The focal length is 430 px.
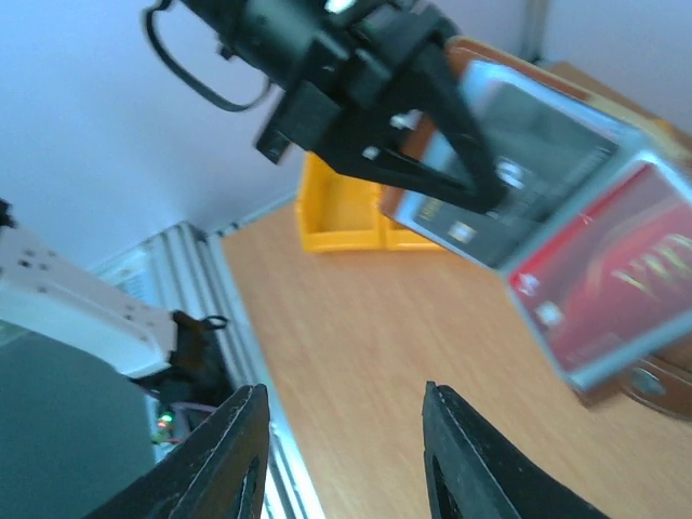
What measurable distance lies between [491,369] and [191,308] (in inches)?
17.31

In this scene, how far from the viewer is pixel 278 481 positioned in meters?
0.494

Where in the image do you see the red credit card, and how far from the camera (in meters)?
(619, 270), 0.166 meters

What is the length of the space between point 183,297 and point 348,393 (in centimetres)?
31.2

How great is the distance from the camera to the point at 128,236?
732 millimetres

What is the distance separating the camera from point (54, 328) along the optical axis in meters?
0.354

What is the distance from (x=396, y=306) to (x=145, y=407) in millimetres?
372

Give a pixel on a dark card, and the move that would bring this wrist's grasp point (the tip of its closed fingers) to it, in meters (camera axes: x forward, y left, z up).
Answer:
[541, 162], offset (0.080, -0.082, 0.073)

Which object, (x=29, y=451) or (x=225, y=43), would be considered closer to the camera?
(x=225, y=43)

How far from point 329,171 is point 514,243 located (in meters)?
0.542

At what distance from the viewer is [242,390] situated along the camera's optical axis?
3.35 inches

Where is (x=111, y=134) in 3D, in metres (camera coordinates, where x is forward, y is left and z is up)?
(0.596, 0.327, 0.172)

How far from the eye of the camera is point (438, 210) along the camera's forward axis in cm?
21.1

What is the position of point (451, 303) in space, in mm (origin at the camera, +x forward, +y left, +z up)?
(562, -143, -62)

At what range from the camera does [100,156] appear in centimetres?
61.1

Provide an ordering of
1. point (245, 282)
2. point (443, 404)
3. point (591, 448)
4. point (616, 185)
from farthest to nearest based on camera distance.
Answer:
point (245, 282), point (591, 448), point (616, 185), point (443, 404)

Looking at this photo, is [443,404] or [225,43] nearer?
[443,404]

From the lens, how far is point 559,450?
1.459 ft

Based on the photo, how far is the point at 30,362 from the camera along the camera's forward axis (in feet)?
2.191
